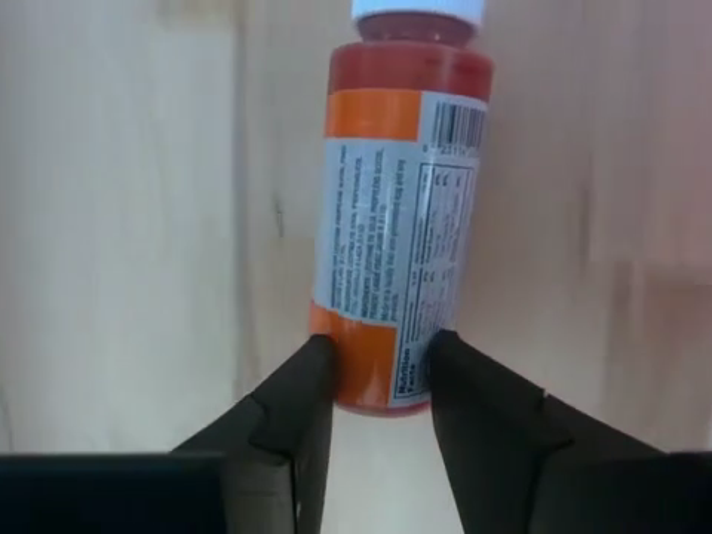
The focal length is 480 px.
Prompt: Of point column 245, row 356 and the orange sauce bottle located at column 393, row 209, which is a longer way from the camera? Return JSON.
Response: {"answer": "point column 245, row 356"}

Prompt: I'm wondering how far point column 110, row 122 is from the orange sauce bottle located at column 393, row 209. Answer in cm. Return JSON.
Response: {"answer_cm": 8.6}

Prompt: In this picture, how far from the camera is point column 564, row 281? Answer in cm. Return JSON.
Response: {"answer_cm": 12.0}

